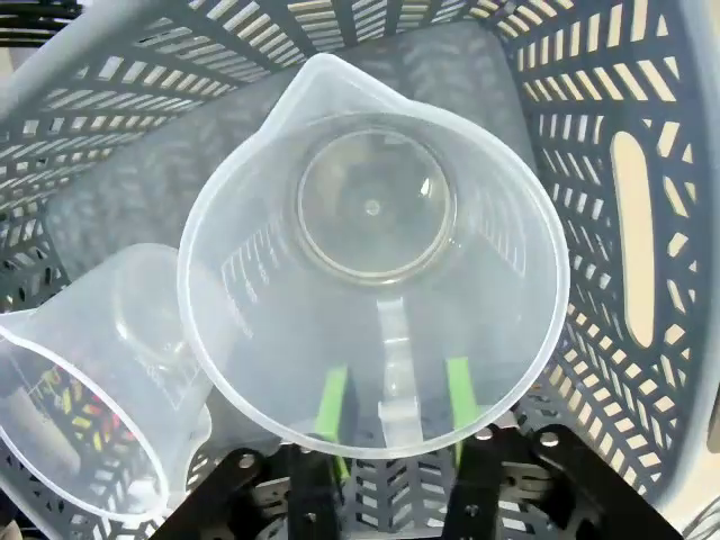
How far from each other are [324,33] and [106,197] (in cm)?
15.1

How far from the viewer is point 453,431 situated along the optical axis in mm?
103

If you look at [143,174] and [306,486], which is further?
[143,174]

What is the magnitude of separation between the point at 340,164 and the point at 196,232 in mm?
103

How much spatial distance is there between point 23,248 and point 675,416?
1.093 ft

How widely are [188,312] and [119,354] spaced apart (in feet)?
0.16

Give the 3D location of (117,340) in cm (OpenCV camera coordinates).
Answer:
(-8.5, 2.2, 12.3)

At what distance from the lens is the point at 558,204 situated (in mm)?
181

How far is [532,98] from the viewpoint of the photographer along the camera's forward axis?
0.538 ft

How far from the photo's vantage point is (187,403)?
0.499 feet

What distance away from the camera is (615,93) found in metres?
0.10

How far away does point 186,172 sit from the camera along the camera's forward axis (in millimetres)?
191

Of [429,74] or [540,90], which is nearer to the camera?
[540,90]

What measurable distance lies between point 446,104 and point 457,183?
0.04 m

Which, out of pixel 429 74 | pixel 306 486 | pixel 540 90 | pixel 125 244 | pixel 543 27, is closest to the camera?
pixel 306 486

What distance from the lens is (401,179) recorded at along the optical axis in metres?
0.18

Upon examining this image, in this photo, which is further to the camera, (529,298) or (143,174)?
(143,174)

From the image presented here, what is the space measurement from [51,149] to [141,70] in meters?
0.06

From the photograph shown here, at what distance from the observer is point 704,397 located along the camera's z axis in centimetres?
9.7

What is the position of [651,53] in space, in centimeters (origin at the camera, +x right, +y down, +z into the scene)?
(7.7, -5.9, 7.6)

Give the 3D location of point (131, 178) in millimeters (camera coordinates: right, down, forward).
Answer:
(-125, -53, 192)

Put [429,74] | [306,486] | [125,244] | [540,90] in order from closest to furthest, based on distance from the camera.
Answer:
[306,486]
[540,90]
[429,74]
[125,244]

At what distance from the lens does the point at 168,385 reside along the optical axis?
0.14 meters
